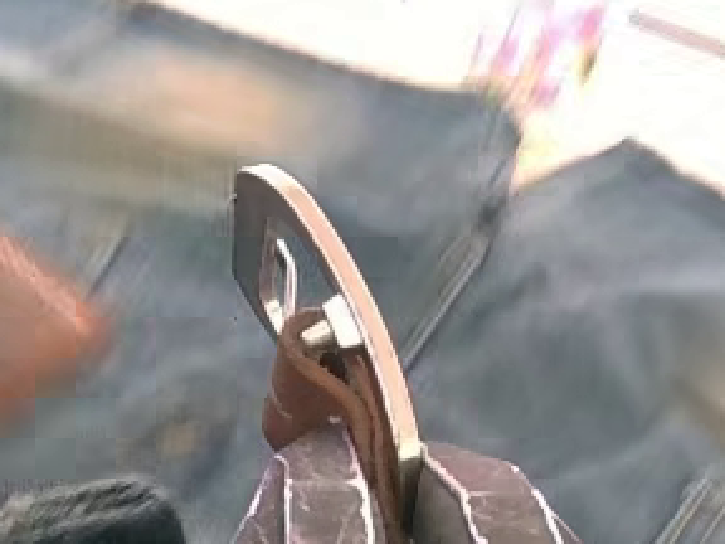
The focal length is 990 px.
1. What is the distance between the camera and the point at 91,436? Answer in mm. Number only.
217
2. Order the point at 472,167 and the point at 91,11 by distance to the camera: which is closest?
point at 472,167
3. Find out if the point at 280,212 is farther than 200 mm from the camera
no
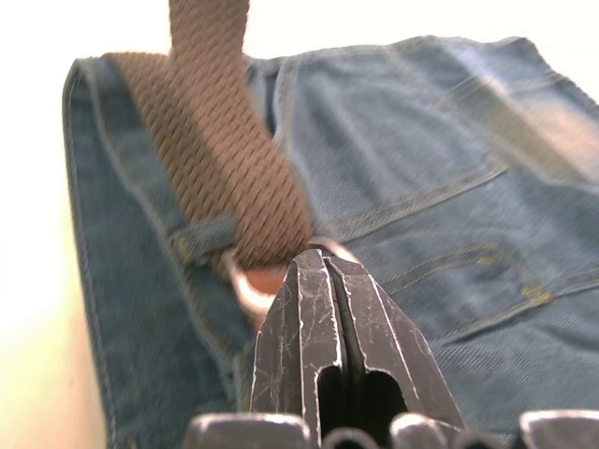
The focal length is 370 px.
4. What is the distance between the camera and the point at 460,329? Answer in mm. Number only.
164
5. Order the point at 444,127 and the point at 568,390 by distance to the camera: which is closest?
point at 568,390
6. Find out if the point at 286,354 is farther than 40 mm from the camera
yes
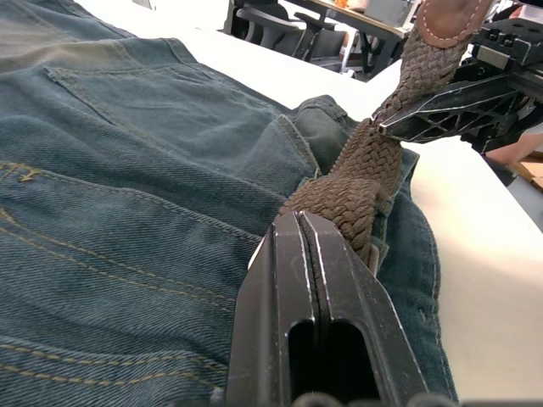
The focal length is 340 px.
7. What is the distance between the camera and the point at 484,175? Answer in mm. Number only.
365
8. Order the point at 8,308 and the point at 142,170 by distance to the camera: which is closest?
point at 8,308
9. Find out if the point at 33,85 is farther than 300 mm from the camera
no
